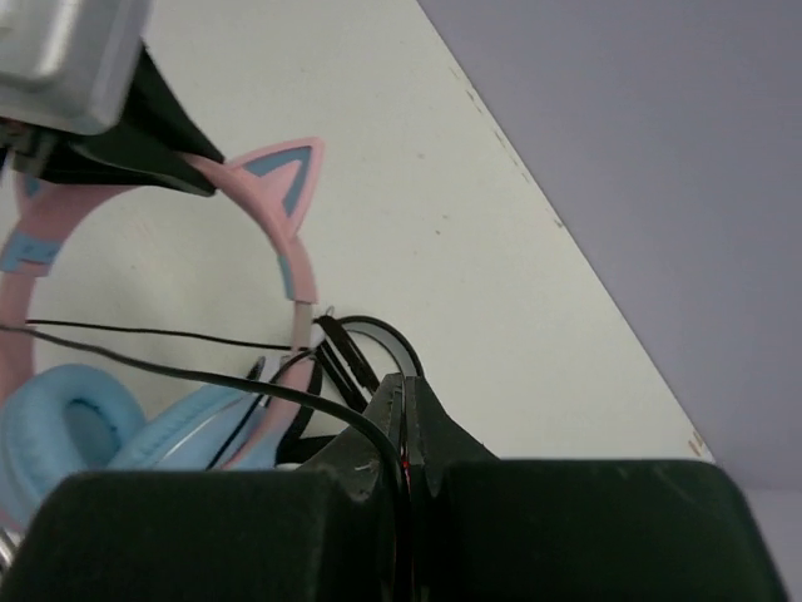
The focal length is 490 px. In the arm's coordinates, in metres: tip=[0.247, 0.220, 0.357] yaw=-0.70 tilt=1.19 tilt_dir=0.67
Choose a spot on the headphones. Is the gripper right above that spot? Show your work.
Headphones: at (70, 419)
Going straight down, the gripper lands at: (234, 435)
Error right in the picture: about -0.105 m
Error up in the picture: about -0.002 m
Picture right, in the arm's axes = (cos(yaw), sin(yaw)) = (cos(-0.70), sin(-0.70)) = (0.765, -0.644)
Picture up, in the arm's axes = (-sin(yaw), cos(yaw)) = (0.644, 0.765)
Move = error right * picture right + error up * picture up = -0.105 * (0.765, -0.644) + (-0.002) * (0.644, 0.765) = (-0.082, 0.066) m
Target = tip + move = (0.247, 0.220) + (-0.082, 0.066) = (0.165, 0.286) m
Length of the move = sqrt((-0.082)^2 + 0.066^2) = 0.105 m
Lined up (within 0.02 m)? 0.105 >= 0.02, so no
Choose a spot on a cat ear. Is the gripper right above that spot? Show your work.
Cat ear: at (285, 168)
Going straight down, the gripper lands at: (234, 435)
Error right in the picture: about -0.023 m (measured in the arm's xy plane; from this camera angle, the point appears right of the landing spot)
Error up in the picture: about 0.118 m
Picture right, in the arm's axes = (cos(yaw), sin(yaw)) = (cos(-0.70), sin(-0.70)) = (0.765, -0.644)
Picture up, in the arm's axes = (-sin(yaw), cos(yaw)) = (0.644, 0.765)
Move = error right * picture right + error up * picture up = -0.023 * (0.765, -0.644) + 0.118 * (0.644, 0.765) = (0.058, 0.105) m
Target = tip + move = (0.247, 0.220) + (0.058, 0.105) = (0.305, 0.325) m
Length of the move = sqrt(0.058^2 + 0.105^2) = 0.120 m
Lined up (within 0.02 m)? 0.120 >= 0.02, so no
